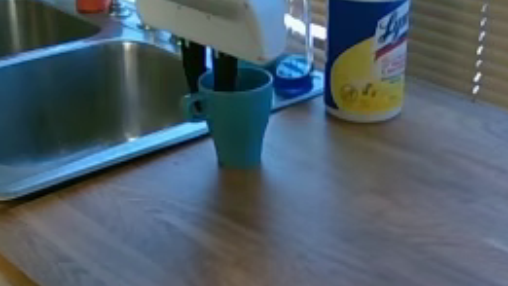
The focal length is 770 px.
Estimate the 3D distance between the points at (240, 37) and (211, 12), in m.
0.045
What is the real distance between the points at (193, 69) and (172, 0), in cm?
7.7
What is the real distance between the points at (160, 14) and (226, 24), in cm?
10.6
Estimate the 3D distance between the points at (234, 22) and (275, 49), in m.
0.050
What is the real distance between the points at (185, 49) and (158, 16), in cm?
4.6
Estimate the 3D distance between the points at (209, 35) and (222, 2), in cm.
4.5
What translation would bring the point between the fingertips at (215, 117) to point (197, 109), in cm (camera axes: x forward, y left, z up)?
-0.3, 2.0, 0.9
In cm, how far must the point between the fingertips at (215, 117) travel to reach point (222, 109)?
3.5
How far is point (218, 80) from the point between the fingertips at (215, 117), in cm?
6.2
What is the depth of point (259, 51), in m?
0.765
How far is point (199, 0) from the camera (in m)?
0.798
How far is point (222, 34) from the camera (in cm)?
79.2
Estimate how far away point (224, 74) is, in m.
0.830
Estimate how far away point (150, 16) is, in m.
0.859
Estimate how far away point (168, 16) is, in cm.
83.9
